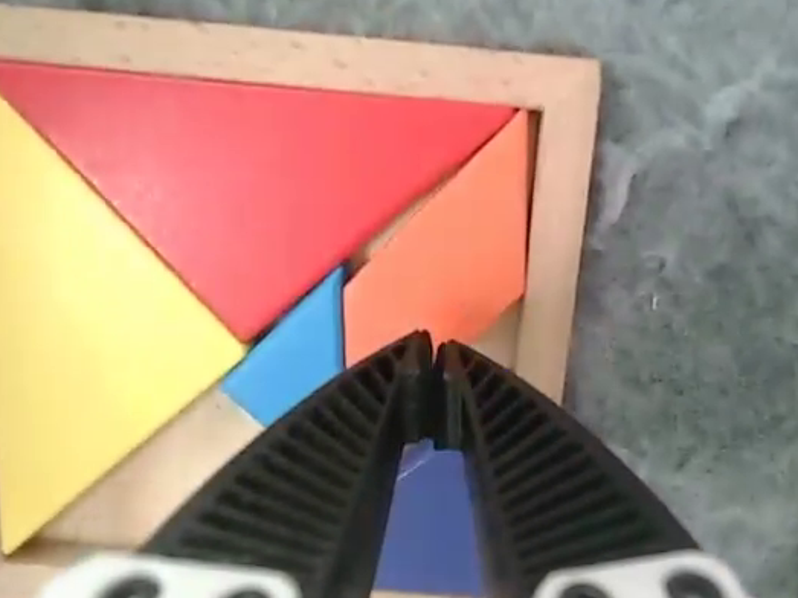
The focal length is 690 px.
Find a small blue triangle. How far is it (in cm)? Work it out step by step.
Pixel: (296, 357)
Edges: (246, 410), (342, 314)
Apparent size = √((342 − 246)² + (410 − 314)²) = 136 px
Actual size ≈ 2.9 cm
Distance = focal length × actual size / apparent size = 690 × 2.9 / 136 = 14.7 cm
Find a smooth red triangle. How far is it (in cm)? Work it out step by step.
Pixel: (255, 185)
Edges: (226, 324), (248, 85)
Apparent size = √((248 − 226)² + (324 − 85)²) = 240 px
Actual size ≈ 4.8 cm
Distance = focal length × actual size / apparent size = 690 × 4.8 / 240 = 13.8 cm
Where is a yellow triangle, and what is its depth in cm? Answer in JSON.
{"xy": [102, 347], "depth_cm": 14.4}
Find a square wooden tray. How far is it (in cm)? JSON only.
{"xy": [557, 87], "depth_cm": 13.5}
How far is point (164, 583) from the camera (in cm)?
7.3
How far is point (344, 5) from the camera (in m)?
0.137
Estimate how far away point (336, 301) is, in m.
0.142
